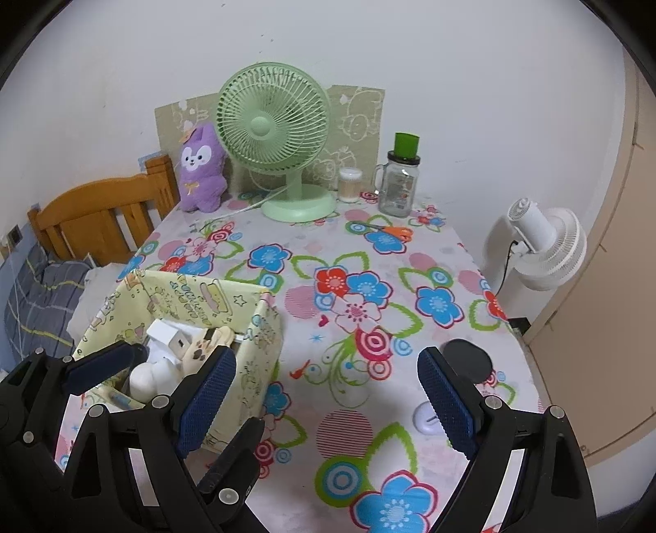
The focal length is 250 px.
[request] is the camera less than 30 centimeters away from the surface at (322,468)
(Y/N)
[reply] Y
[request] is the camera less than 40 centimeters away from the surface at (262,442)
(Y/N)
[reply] Y
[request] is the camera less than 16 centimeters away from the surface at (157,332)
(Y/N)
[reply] N
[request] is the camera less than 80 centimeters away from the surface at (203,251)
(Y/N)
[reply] Y
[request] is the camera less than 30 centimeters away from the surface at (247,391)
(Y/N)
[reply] Y
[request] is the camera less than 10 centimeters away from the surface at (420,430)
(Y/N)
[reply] N
